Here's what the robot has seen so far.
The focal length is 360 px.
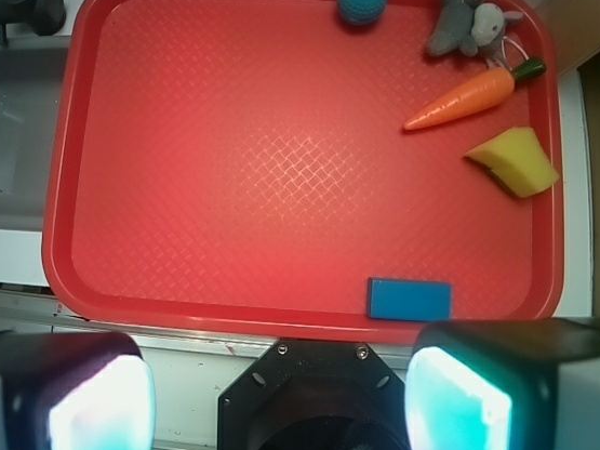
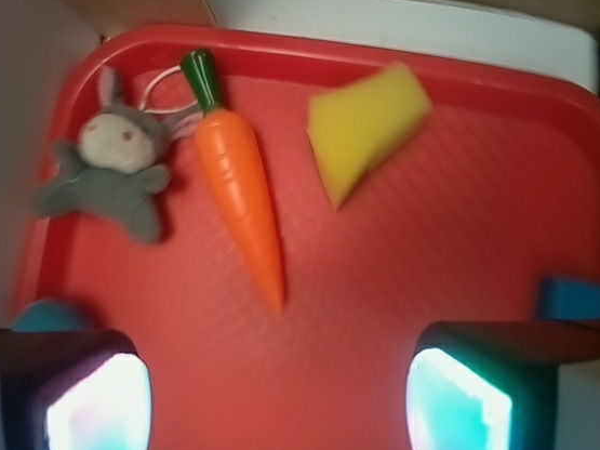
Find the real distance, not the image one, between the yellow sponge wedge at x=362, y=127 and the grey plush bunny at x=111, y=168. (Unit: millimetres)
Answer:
~114 millimeters
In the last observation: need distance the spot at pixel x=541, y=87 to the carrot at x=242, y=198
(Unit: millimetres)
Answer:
~148 millimeters
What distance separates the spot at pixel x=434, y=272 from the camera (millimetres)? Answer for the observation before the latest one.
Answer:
~280 millimeters
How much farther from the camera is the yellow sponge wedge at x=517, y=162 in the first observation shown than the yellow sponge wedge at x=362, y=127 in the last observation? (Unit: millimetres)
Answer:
113 millimeters
